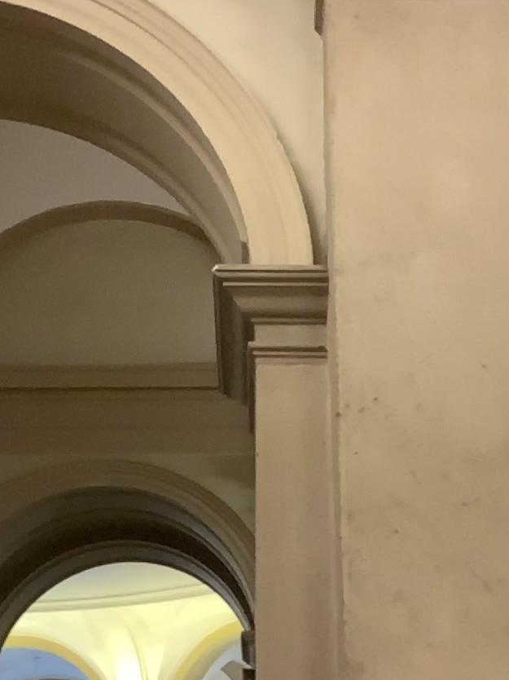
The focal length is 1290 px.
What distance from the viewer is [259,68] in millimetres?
3411

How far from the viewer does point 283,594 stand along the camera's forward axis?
9.11ft

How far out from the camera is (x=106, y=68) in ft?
11.7

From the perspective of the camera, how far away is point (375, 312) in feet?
9.60

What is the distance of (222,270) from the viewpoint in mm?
3206

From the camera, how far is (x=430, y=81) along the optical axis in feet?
10.5

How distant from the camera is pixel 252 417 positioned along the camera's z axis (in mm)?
3057

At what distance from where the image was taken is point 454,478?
2753 millimetres

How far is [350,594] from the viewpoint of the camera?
265 centimetres
